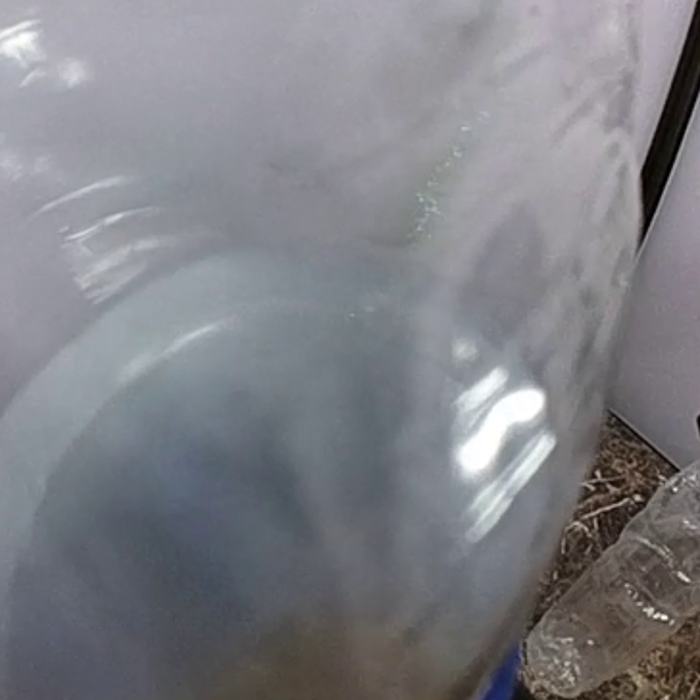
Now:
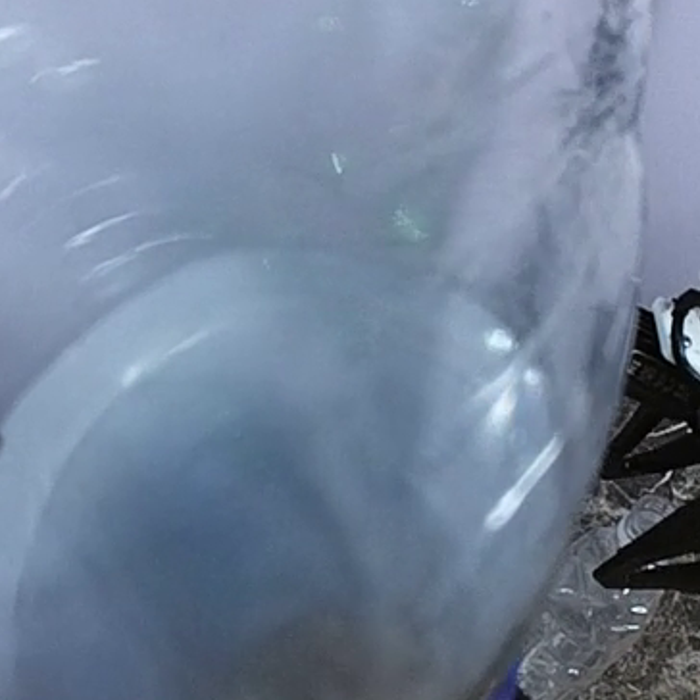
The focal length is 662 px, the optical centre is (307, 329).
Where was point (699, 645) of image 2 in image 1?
out of view
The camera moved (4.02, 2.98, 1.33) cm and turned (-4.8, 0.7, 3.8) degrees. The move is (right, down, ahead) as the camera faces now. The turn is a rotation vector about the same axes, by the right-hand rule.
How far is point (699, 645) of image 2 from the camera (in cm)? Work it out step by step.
Same point in image 1: out of view, so can't triangulate
Depth ≈ 44.4 cm
